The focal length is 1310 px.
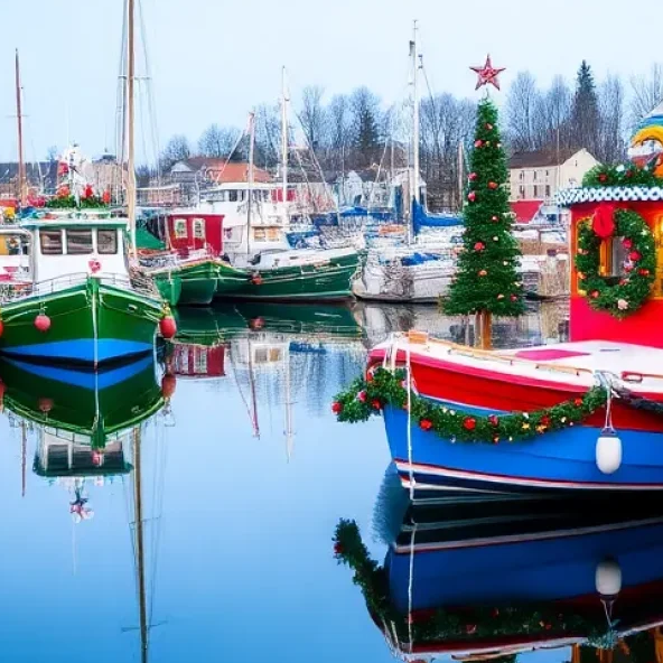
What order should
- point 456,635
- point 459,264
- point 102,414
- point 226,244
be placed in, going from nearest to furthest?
point 456,635 < point 459,264 < point 102,414 < point 226,244

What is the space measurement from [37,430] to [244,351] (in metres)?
11.7

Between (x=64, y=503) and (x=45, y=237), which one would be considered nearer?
(x=64, y=503)

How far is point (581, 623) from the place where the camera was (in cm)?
1044

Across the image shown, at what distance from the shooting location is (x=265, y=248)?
2146 inches

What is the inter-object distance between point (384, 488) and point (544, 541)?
3.37 m

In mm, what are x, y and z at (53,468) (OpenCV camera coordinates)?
(-3659, 1805, 17363)

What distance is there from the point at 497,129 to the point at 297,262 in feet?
96.0

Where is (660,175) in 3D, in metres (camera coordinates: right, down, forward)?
(3.55, -1.69, 14.10)

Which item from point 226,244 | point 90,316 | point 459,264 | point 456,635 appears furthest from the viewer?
point 226,244

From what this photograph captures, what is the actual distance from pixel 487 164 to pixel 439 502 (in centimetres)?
579

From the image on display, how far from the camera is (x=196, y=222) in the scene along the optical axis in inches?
2114

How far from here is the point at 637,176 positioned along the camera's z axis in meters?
14.3

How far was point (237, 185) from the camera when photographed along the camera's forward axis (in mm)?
62086

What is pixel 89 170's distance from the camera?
7646cm

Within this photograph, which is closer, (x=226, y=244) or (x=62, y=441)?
(x=62, y=441)

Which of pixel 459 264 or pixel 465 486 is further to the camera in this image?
pixel 459 264

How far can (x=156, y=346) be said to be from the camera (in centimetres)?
3112

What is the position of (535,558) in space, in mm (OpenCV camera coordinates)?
(1914, 2124, 12238)

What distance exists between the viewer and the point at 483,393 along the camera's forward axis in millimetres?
13062

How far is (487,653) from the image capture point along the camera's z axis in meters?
9.90

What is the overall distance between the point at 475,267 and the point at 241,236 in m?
38.5

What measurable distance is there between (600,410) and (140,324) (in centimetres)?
1668
